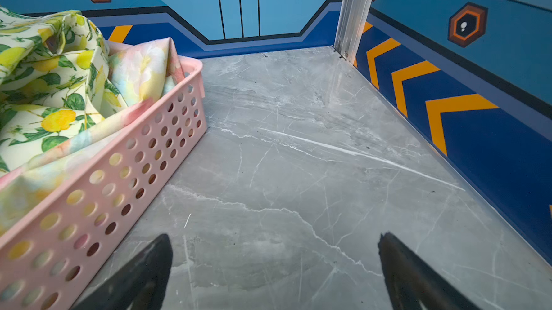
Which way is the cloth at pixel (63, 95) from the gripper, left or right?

left

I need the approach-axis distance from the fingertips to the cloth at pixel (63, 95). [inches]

5.3

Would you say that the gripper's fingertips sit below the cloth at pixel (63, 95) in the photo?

yes

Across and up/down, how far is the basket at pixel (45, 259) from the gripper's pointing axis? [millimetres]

left by 134, then down by 34

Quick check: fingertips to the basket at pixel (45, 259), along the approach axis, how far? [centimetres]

1.6

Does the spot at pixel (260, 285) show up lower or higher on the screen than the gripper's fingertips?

lower

